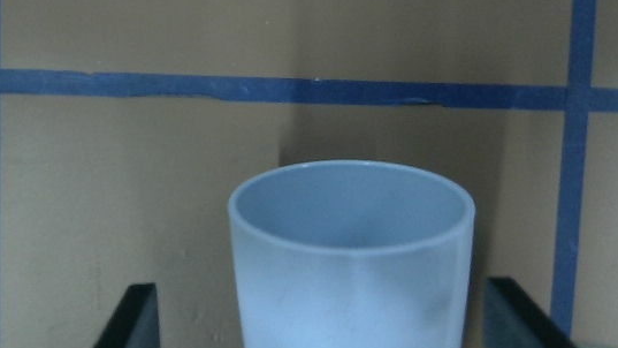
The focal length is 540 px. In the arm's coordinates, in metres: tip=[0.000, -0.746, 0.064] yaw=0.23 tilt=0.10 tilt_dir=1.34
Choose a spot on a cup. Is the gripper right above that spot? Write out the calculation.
Cup: pixel (329, 294)
Where the gripper would land: (317, 292)
Error right in the image ≈ 0.002 m
Error up in the image ≈ 0.004 m
Image right, in the arm's axes = (cos(yaw), sin(yaw)) = (cos(0.23), sin(0.23)) = (0.974, 0.228)
Image up, in the arm's axes = (-sin(yaw), cos(yaw)) = (-0.228, 0.974)
Move = error right × image right + error up × image up = 0.002 × (0.974, 0.228) + 0.004 × (-0.228, 0.974) = (0.001, 0.004) m
Goal = tip + move = (0.000, -0.746) + (0.001, 0.004) = (0.001, -0.742) m
Distance to move = √(0.001² + 0.004²) = 0.004 m
Lined up (within 0.02 m)? 0.004 < 0.02, so yes
